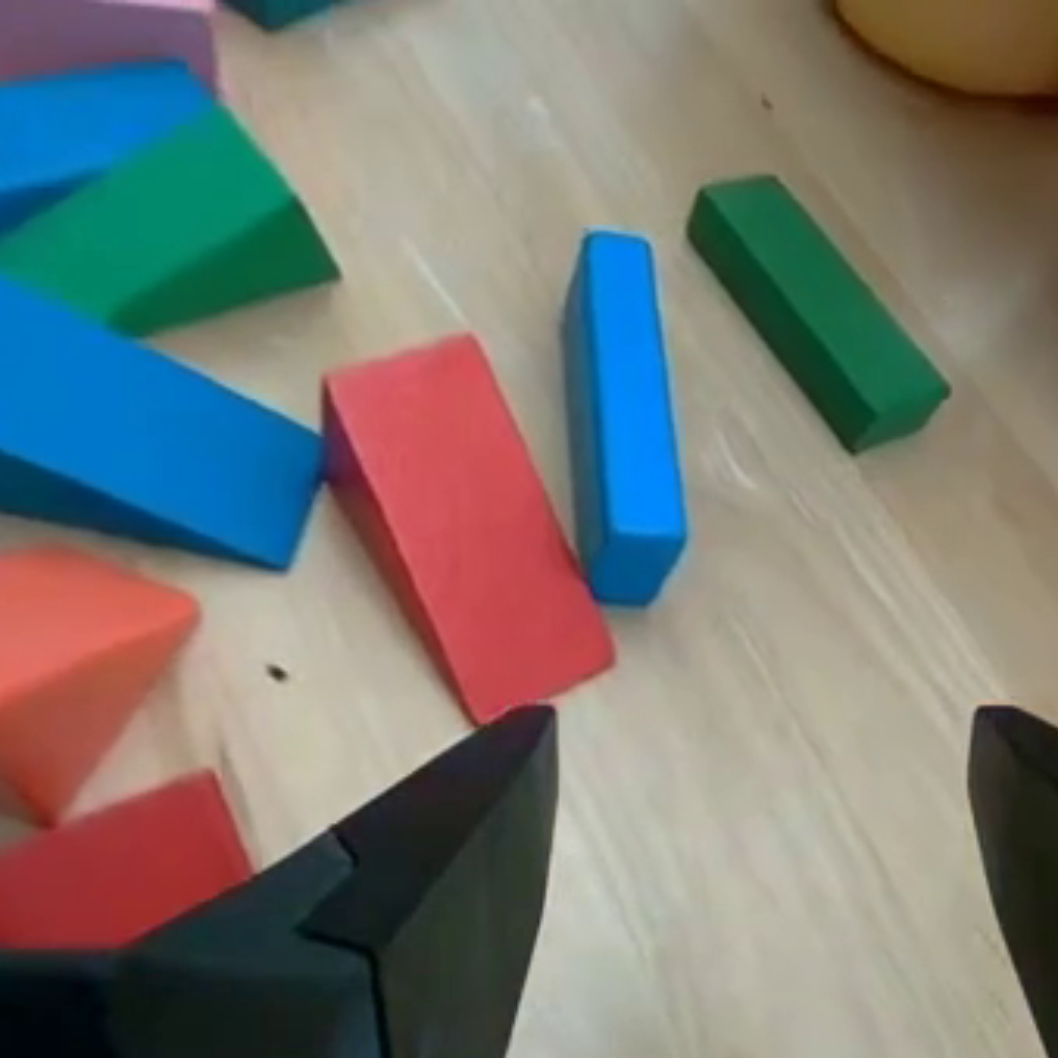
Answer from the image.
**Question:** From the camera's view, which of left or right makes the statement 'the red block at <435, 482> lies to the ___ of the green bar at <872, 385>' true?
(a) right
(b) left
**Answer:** (b)

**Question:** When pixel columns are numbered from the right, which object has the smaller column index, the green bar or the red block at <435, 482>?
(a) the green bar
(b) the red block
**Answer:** (a)

